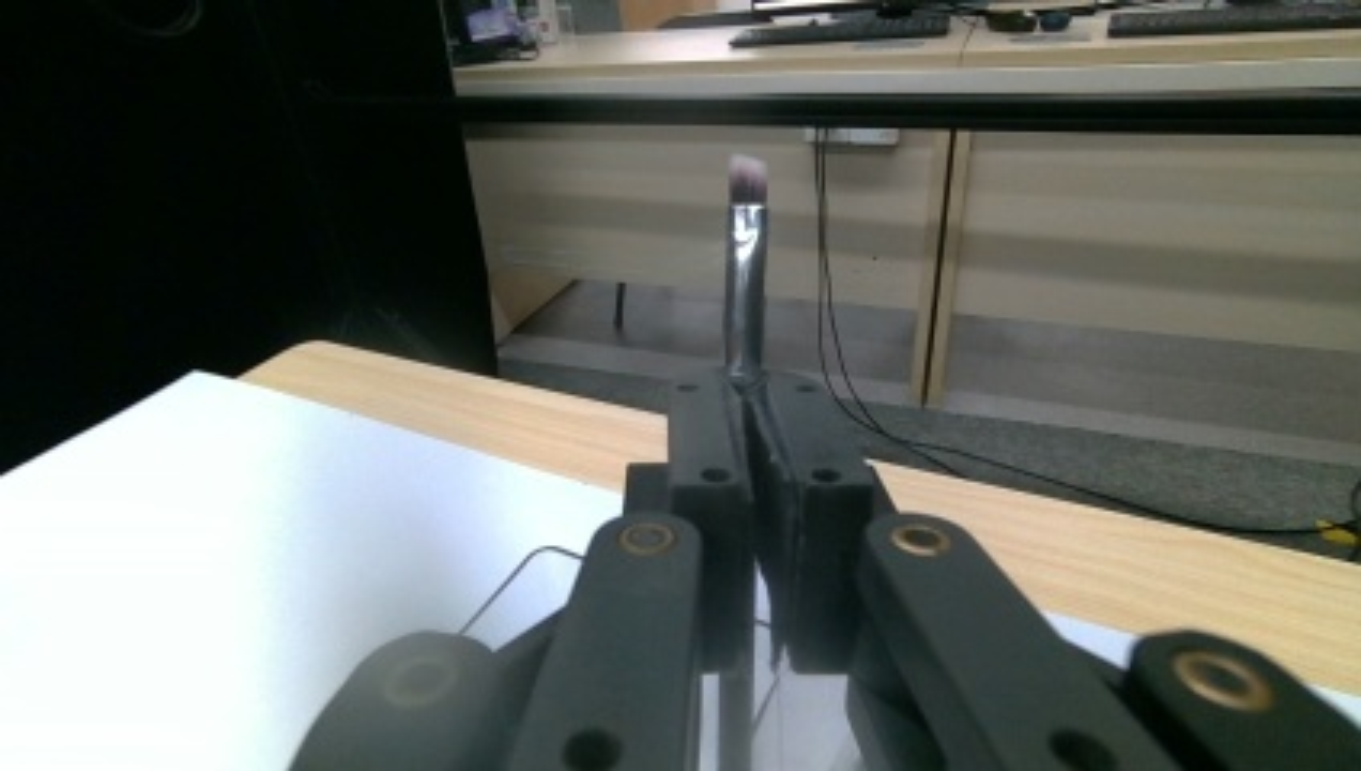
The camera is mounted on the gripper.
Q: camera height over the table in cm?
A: It's 26.4 cm up.
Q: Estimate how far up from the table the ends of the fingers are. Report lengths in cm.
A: The tips are 19.7 cm up.
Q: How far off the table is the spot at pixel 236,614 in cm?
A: Its height is 0.0 cm.
